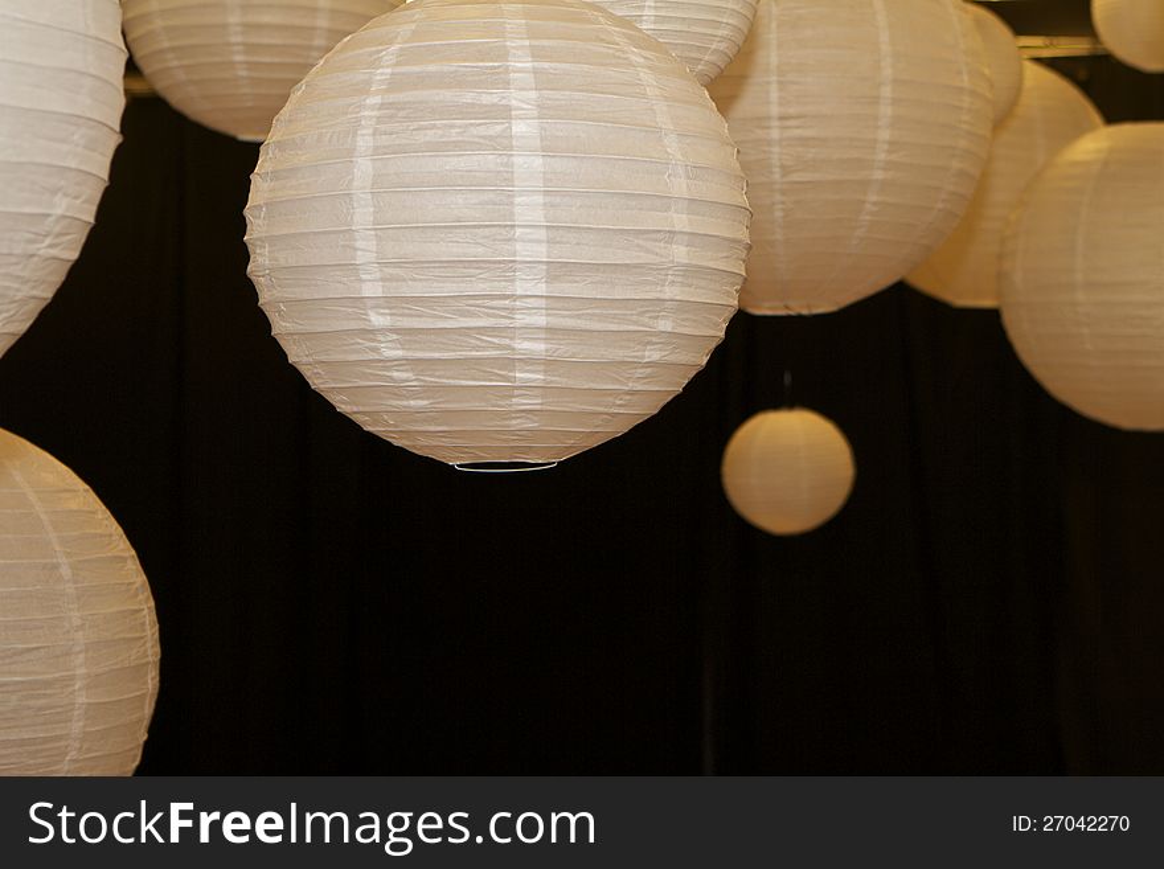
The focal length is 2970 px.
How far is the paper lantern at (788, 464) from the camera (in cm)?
678.3
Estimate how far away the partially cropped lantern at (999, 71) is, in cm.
418.2
